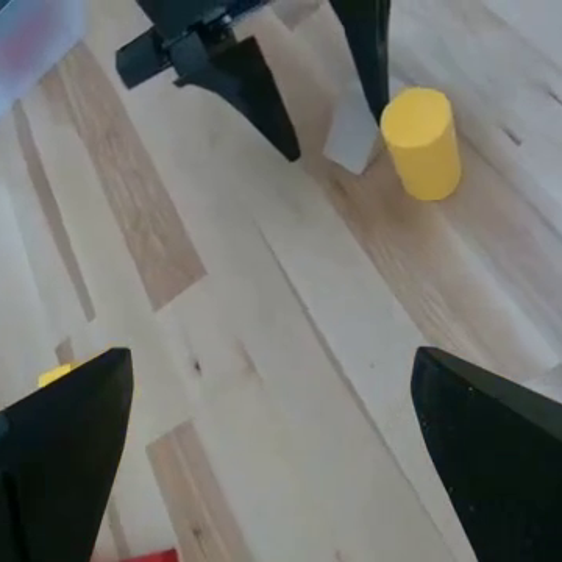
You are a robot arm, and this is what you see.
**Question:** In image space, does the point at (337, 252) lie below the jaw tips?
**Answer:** No.

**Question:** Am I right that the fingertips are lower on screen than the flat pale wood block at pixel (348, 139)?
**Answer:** Yes.

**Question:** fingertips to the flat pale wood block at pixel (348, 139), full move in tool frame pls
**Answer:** Right: 0.06 meters, then up: 0.03 meters, then forward: 0.21 meters.

